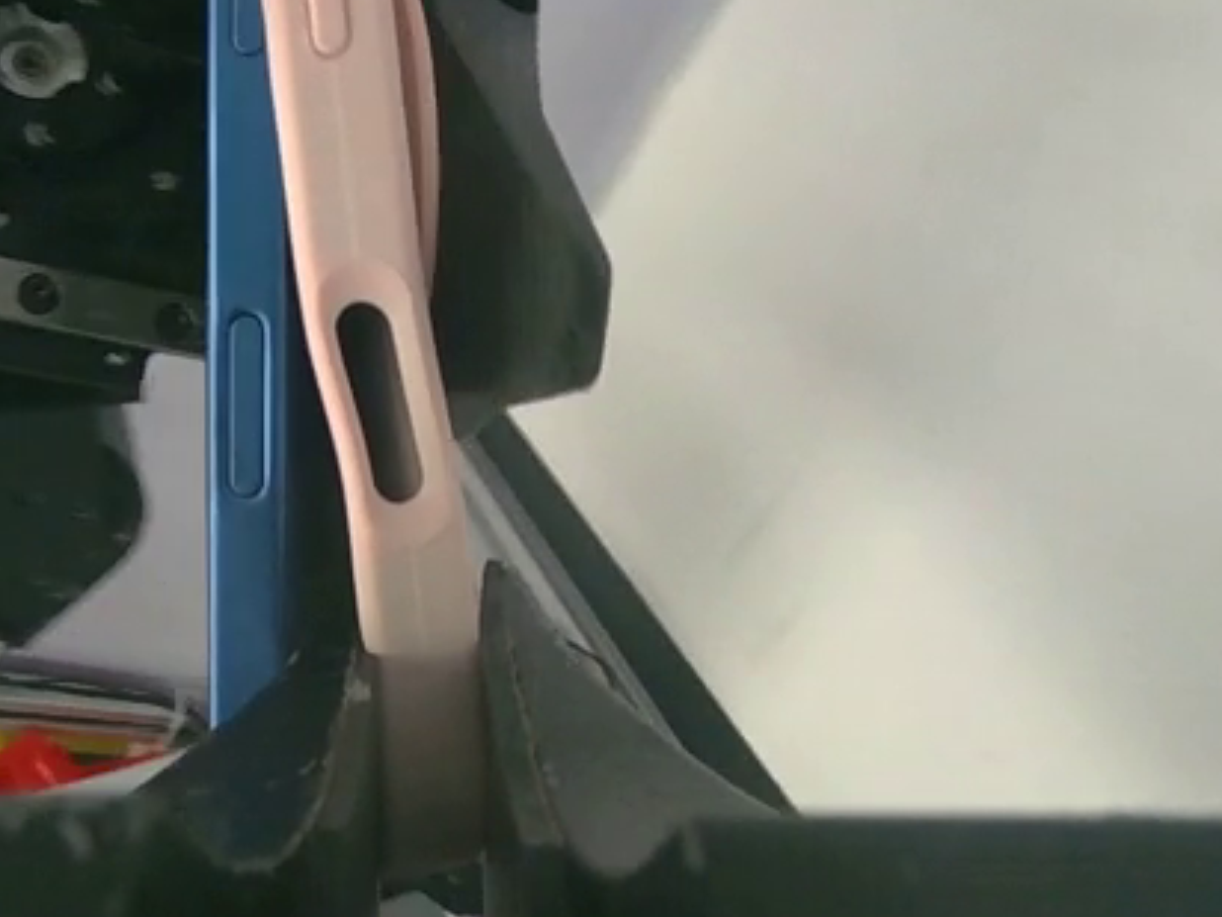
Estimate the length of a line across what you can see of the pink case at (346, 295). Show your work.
True size ~ 1.2 cm
Edge pixels: (300, 301), (427, 285)
Size in the image = sqrt((427 - 300)**2 + (301 - 285)**2) = 128 px
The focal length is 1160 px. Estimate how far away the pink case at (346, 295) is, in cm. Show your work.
Depth = focal length * true size / size in the image = 1160 * 1.2 / 128 = 10.9 cm
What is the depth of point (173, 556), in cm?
75.1
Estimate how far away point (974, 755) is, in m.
0.385
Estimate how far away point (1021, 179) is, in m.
0.417
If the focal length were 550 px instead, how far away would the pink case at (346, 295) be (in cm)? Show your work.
Depth = focal length * true size / size in the image = 550 * 1.2 / 128 = 5.2 cm
